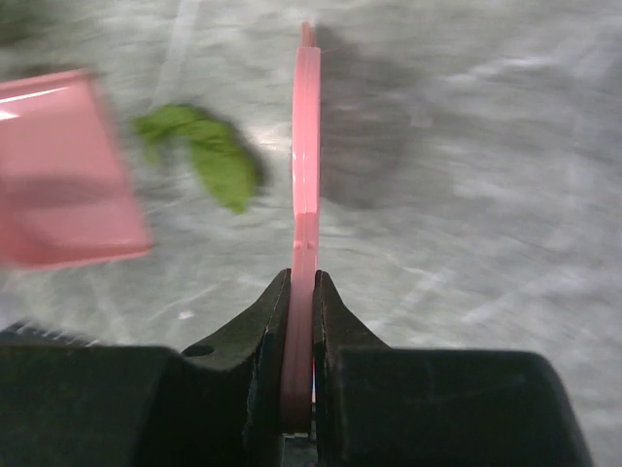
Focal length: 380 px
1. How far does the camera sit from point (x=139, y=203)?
30.8 cm
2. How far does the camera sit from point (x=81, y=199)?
31.6 cm
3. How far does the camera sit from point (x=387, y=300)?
29.7 cm
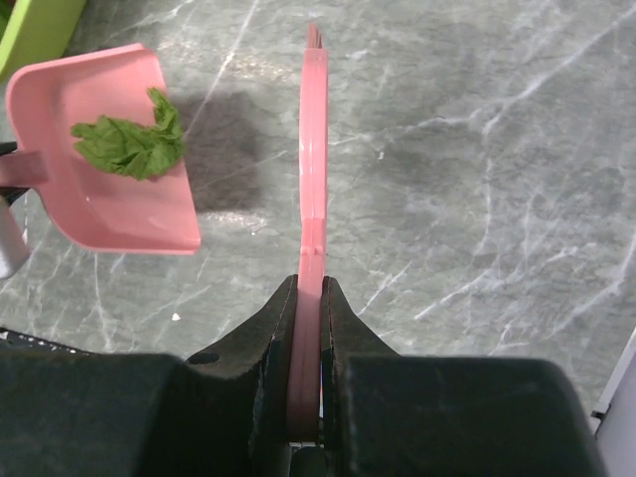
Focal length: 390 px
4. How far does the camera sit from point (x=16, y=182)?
30.6 cm
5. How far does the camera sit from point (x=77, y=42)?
34.4 cm
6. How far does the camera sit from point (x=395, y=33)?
31.1 cm
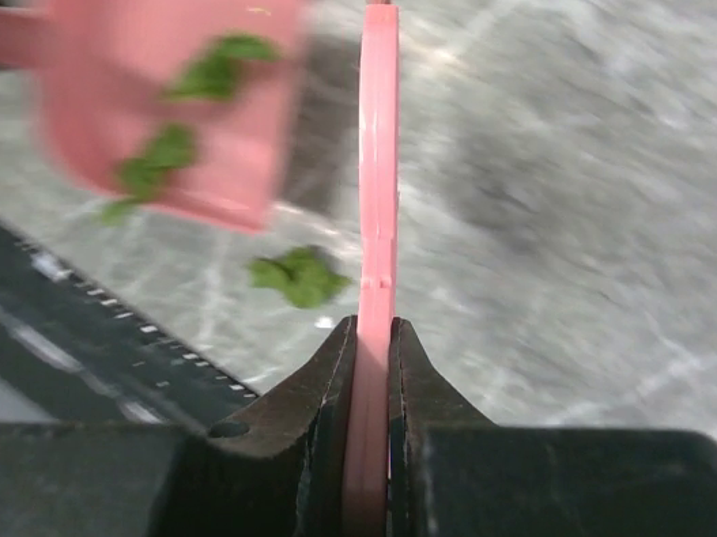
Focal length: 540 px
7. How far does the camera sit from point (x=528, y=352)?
32.3 cm
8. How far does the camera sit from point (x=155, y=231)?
39.2 cm
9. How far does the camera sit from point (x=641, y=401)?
30.7 cm
